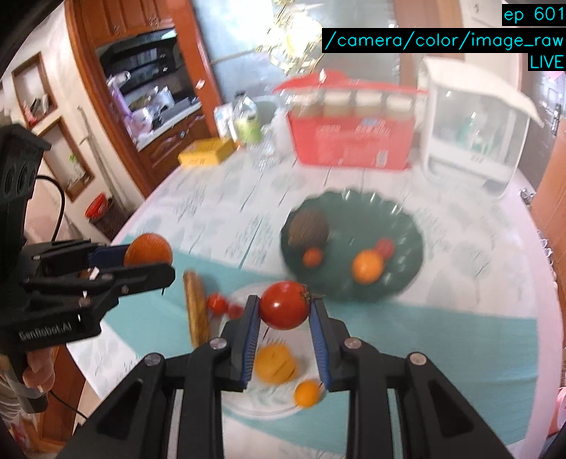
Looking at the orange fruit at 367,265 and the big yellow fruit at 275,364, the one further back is the orange fruit.
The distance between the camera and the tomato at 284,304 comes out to 11 centimetres.
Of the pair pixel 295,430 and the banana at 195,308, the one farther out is the banana at 195,308.
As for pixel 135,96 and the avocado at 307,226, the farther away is pixel 135,96.
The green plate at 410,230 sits 33 centimetres from the camera.
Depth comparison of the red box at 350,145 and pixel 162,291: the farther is the red box at 350,145.
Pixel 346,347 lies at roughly 7 centimetres from the camera.
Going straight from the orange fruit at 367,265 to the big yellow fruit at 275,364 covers 18 centimetres.
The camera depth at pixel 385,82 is 48 centimetres.
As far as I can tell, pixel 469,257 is 29 centimetres from the camera.
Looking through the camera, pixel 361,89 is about 37 centimetres away.
